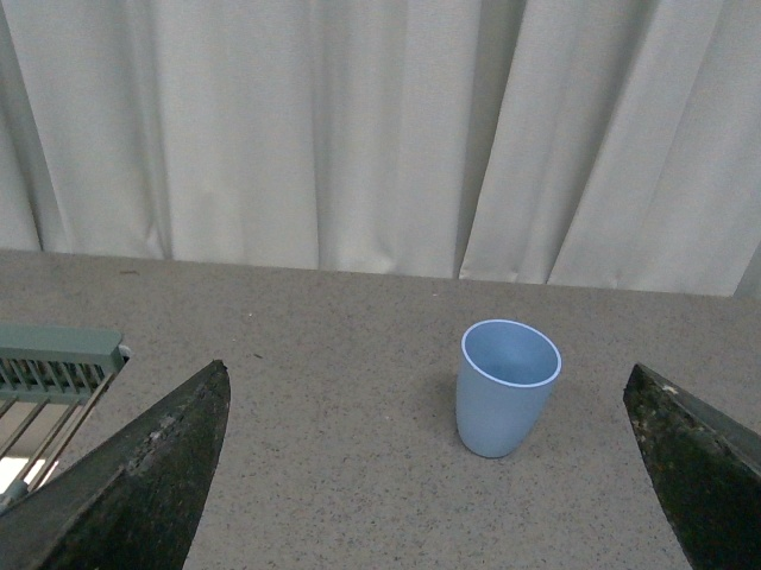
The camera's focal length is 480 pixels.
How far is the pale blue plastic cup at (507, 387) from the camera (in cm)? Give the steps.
Real span ≈ 11.7 cm
Edges: (499, 456), (515, 321)
Span in pixels = √((515 − 499)² + (456 − 321)²) = 136 px
Depth = focal length × real span ÷ span in pixels = 480 × 11.7 ÷ 136 = 41.3 cm
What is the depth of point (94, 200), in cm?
61.9
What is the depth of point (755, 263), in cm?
64.8
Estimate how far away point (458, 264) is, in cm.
66.5
